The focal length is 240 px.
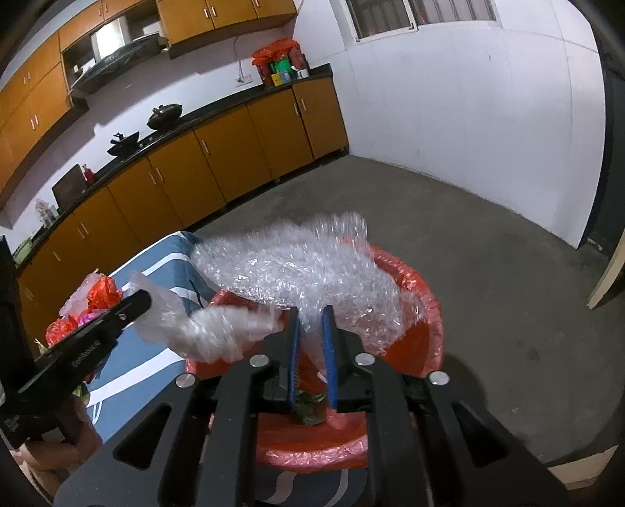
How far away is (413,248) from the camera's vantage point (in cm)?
97.6

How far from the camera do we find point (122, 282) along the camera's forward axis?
0.430 m

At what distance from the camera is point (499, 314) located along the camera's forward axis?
2.020ft

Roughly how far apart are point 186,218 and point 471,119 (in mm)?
1941

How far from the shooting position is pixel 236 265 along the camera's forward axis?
15.4 centimetres

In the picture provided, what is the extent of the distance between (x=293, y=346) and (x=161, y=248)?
21.22 inches

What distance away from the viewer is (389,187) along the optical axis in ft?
4.628

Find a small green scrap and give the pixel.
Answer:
(308, 413)

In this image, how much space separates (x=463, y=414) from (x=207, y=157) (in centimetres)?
179.7

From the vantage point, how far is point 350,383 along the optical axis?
0.231ft

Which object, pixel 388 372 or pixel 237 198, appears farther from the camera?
pixel 237 198

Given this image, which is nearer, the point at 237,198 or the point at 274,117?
the point at 274,117

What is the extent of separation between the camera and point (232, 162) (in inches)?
62.94

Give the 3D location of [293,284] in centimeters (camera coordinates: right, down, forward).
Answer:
(-1.0, 1.7, 13.2)

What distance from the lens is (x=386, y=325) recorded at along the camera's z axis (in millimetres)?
135

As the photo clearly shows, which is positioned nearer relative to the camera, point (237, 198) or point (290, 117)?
point (290, 117)

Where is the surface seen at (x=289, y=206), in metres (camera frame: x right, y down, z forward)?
(-0.148, -0.311, 1.558)

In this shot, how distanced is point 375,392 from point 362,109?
1.914 metres
